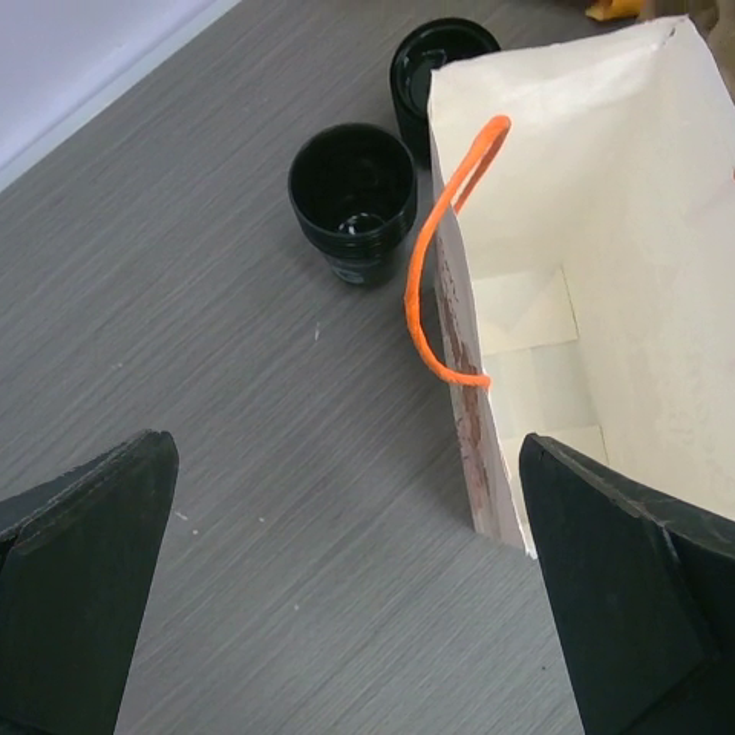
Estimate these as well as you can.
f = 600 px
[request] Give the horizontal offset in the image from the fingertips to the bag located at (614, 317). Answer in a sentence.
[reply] For the fingers to line up with the bag located at (614, 317), the hand should shift 17.5 cm right.
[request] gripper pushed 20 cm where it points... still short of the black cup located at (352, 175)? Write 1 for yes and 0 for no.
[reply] 1
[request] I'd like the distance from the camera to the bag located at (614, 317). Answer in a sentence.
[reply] The bag located at (614, 317) has a depth from the camera of 39.9 cm.
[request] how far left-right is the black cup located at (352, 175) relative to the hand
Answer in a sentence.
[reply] Seen from the wrist camera, the black cup located at (352, 175) is offset from the fingertips by 0.1 cm right.
